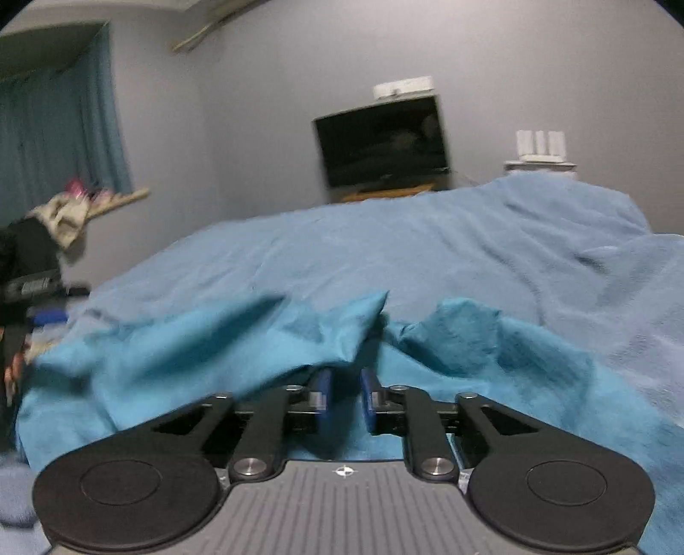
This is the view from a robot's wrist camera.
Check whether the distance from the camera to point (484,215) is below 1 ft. no
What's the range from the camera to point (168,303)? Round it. 2 ft
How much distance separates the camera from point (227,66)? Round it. 7 ft
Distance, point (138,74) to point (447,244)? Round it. 9 ft
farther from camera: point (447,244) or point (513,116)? point (513,116)
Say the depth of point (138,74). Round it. 6 ft
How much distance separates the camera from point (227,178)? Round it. 8 ft
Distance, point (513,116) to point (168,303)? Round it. 6 ft
